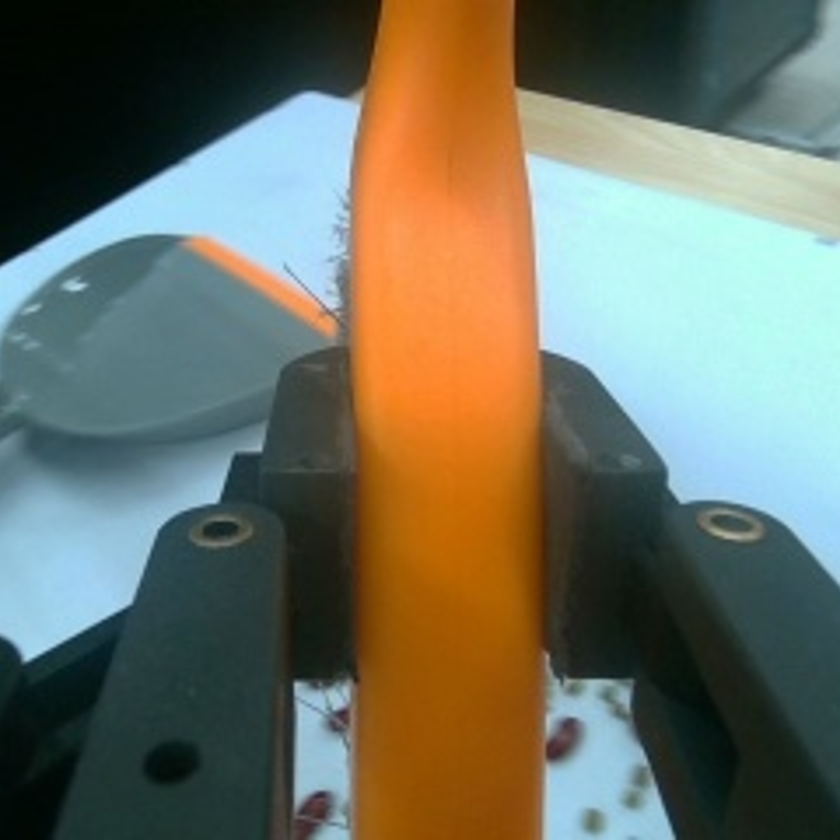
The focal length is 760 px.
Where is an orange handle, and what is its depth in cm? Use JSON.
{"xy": [449, 708], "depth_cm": 8.3}
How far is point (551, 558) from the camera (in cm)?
8.5
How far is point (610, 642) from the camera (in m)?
0.082
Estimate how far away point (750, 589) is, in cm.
6.4
